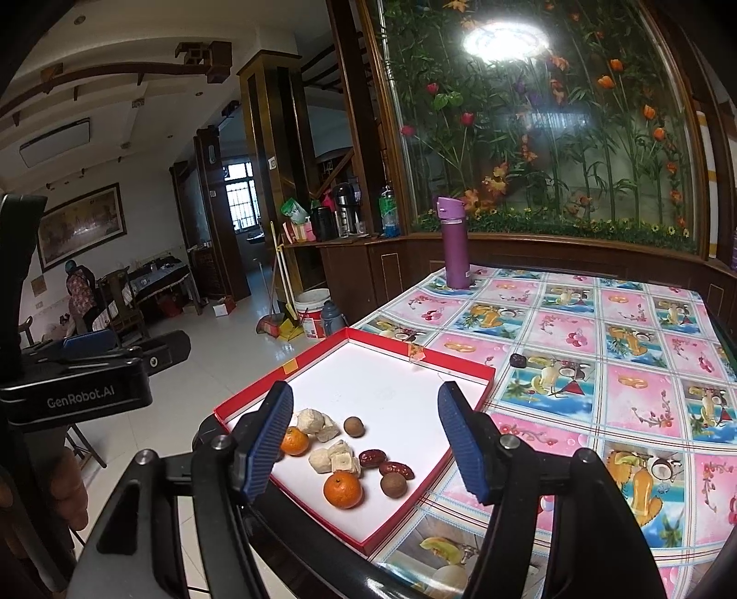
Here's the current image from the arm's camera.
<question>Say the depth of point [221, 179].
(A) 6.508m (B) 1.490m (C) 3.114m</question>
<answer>C</answer>
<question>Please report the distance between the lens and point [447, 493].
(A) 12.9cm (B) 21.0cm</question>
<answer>B</answer>
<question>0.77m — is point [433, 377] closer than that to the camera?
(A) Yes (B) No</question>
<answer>A</answer>
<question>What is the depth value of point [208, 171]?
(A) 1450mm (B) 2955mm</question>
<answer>B</answer>
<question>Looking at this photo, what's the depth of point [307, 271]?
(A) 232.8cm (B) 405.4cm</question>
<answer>A</answer>
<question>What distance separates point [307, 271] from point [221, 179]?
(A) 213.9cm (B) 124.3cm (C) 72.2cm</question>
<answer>A</answer>
